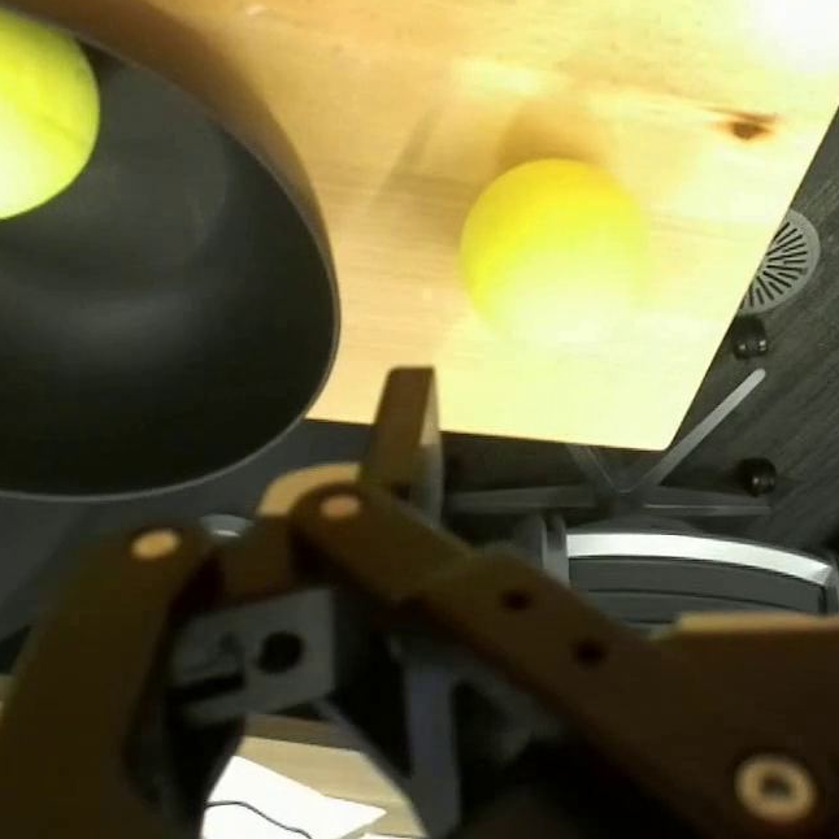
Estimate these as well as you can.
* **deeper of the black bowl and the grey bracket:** The black bowl
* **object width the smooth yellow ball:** 6.1 cm
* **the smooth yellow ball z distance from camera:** 29.1 cm
